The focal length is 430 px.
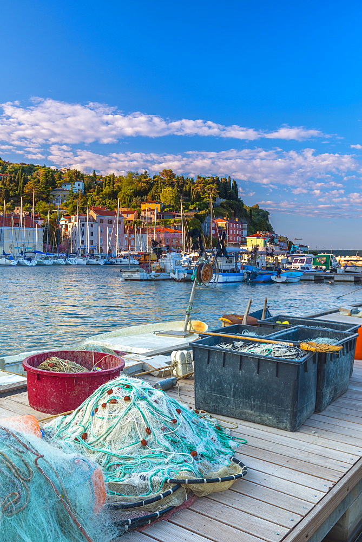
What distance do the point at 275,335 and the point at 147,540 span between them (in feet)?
12.0

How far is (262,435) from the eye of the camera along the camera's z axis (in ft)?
14.5

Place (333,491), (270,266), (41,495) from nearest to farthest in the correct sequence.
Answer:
(41,495), (333,491), (270,266)

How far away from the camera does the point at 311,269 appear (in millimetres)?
77500

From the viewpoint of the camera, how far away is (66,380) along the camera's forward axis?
4762mm

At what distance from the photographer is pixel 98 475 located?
8.96 feet

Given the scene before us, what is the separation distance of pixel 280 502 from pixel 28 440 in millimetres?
1914

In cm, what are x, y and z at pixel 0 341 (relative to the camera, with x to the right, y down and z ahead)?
(-838, 325, 1995)

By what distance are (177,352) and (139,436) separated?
3183mm

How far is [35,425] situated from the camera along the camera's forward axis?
3.19m

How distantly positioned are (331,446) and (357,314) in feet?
36.0

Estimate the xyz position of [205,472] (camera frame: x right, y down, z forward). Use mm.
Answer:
(196, 1580, 3385)

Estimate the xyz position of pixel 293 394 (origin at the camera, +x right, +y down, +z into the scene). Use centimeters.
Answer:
(117, 128, 446)

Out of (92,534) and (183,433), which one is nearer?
(92,534)

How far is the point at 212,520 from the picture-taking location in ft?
9.79

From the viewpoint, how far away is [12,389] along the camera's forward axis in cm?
567

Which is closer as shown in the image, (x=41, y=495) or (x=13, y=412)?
(x=41, y=495)

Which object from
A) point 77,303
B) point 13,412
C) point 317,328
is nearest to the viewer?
point 13,412

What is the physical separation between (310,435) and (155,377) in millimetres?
2746

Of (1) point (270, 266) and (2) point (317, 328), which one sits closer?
(2) point (317, 328)

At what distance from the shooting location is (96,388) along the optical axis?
4.81 meters

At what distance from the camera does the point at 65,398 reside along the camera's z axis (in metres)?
4.79

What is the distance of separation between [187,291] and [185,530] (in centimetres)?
4605
